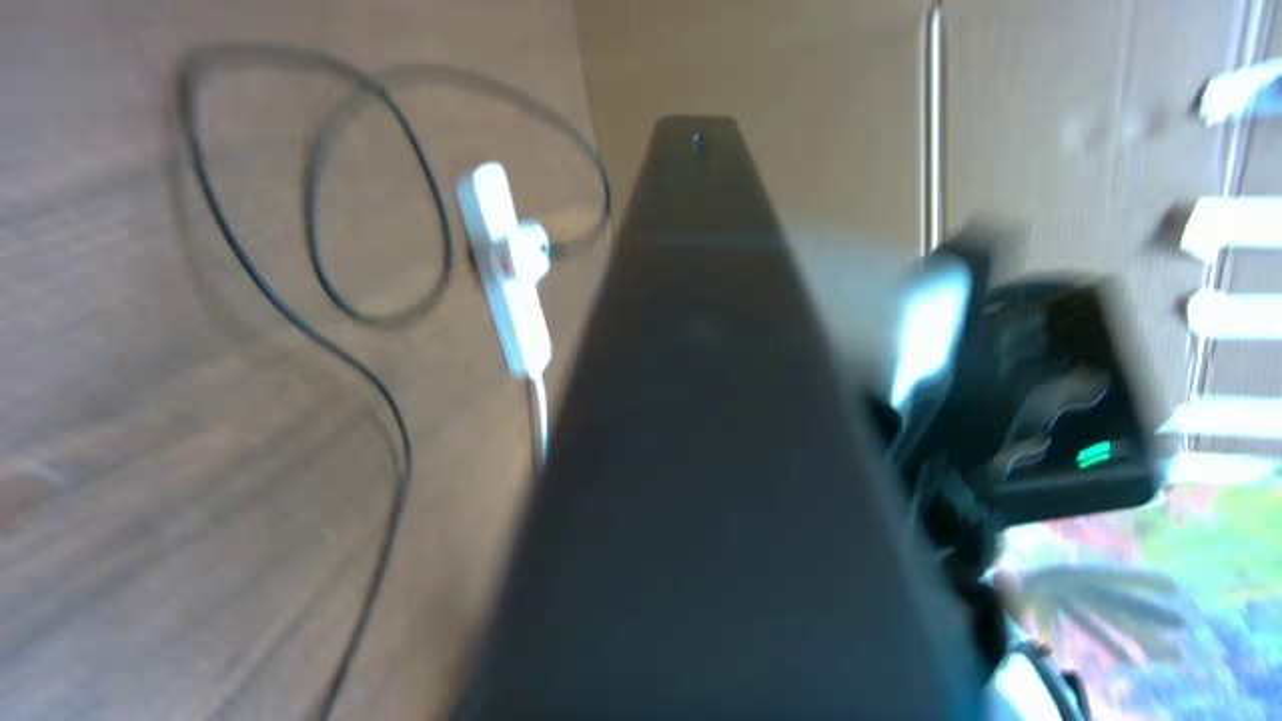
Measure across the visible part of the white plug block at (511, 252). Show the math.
Actual size ≈ 21.4 cm
Opposite edges: (486, 163), (545, 367)
Apparent size = sqrt((545 - 486)^2 + (367 - 163)^2) = 212 px
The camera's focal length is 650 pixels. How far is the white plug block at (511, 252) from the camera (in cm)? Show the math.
Distance from the camera = focal length * actual size / apparent size = 650 * 21.4 / 212 = 65.6 cm
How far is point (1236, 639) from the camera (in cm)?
94.7
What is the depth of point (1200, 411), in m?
0.832
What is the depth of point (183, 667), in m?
0.348
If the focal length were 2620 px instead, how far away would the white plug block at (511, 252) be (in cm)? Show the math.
Distance from the camera = focal length * actual size / apparent size = 2620 * 21.4 / 212 = 264.5 cm
